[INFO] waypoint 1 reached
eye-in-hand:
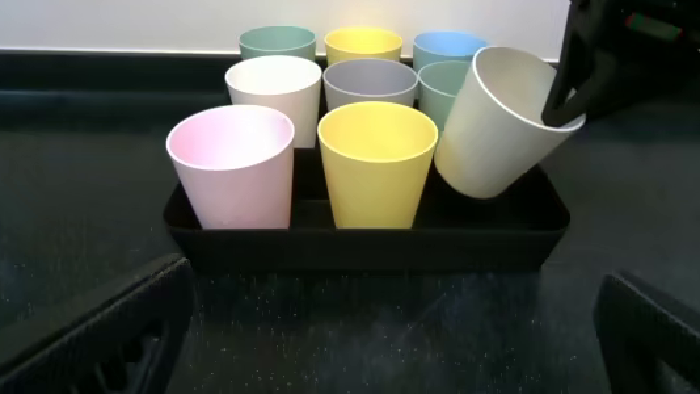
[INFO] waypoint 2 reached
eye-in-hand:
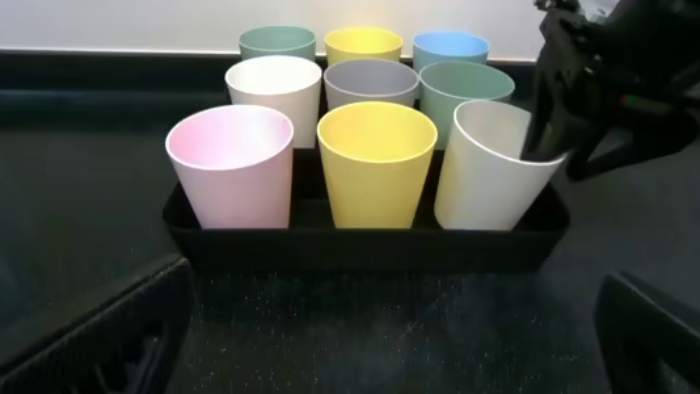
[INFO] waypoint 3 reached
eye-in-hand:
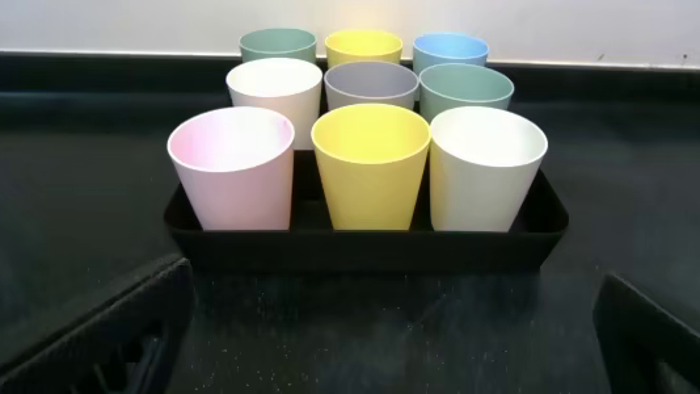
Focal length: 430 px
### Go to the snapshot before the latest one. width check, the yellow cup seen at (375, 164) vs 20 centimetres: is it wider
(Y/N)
N

